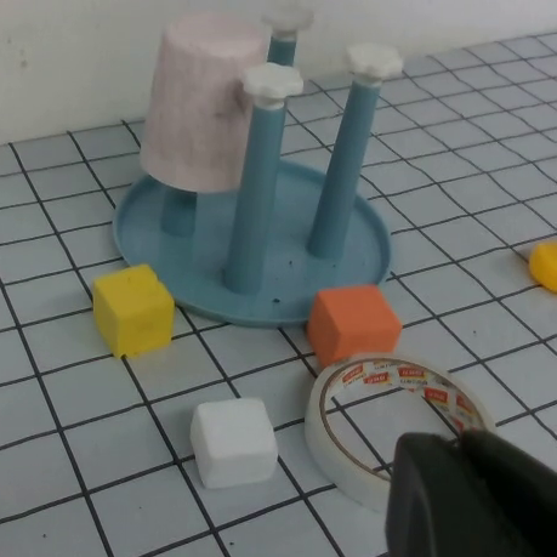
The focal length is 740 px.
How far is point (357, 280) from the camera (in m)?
0.48
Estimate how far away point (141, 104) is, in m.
0.63
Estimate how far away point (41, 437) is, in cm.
37.1
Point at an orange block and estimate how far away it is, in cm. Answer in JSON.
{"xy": [353, 320], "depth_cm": 40.1}
